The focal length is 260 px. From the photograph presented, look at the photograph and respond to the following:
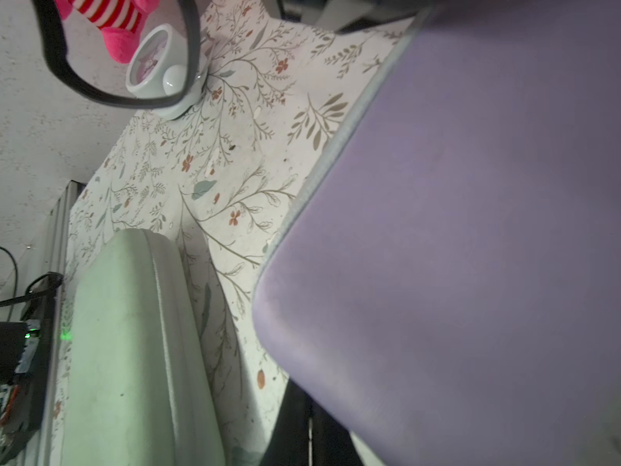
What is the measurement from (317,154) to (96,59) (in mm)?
494

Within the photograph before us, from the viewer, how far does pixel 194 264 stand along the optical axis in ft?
0.664

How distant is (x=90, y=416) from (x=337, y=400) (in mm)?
148

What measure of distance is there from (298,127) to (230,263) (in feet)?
0.331

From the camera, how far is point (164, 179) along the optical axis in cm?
27.7

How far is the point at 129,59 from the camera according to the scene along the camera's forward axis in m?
0.367

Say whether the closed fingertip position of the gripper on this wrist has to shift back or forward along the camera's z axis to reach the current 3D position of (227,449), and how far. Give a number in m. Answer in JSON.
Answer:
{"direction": "forward", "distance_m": 0.042}

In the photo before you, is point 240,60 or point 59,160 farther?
point 59,160

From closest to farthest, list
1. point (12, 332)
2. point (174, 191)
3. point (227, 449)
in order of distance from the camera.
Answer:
point (227, 449), point (174, 191), point (12, 332)

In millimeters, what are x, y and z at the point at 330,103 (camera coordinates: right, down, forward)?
(13, -81, 172)

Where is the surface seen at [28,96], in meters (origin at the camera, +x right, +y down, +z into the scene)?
(-0.452, -0.203, 0.411)

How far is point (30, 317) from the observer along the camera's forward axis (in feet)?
1.103

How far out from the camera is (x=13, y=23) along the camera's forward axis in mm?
360

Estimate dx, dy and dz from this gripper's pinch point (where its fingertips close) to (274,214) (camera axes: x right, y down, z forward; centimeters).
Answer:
(-2.4, -6.0, 7.4)

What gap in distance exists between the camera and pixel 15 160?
0.450 metres

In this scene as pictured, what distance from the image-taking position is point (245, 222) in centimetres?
18.4

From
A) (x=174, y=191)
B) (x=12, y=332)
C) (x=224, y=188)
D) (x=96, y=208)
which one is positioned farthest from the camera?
(x=96, y=208)

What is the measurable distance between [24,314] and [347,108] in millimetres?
481

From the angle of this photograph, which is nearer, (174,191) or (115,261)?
(115,261)

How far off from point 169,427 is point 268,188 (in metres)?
0.132

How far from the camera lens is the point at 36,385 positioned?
0.274m

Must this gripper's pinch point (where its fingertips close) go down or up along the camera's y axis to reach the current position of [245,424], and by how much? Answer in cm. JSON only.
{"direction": "down", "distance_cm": 4.3}

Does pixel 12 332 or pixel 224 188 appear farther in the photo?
pixel 12 332

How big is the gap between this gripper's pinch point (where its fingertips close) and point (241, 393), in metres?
0.069

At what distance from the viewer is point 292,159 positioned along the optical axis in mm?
177

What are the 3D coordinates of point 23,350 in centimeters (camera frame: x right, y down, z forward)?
(-31.8, 12.1, 28.9)

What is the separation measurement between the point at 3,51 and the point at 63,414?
0.473 metres
